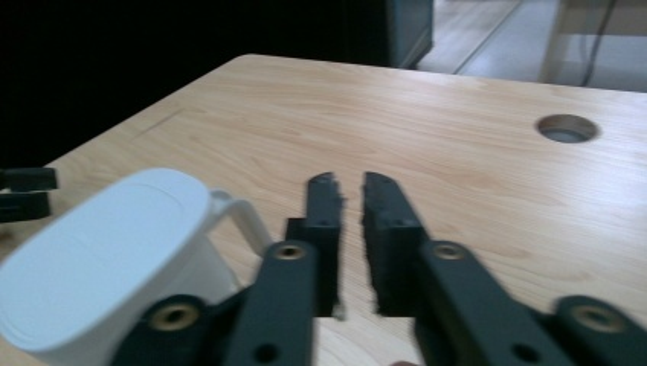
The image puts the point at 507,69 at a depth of 5.2 feet.
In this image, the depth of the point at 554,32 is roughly 3.8 feet.
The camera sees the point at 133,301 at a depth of 0.4 feet.
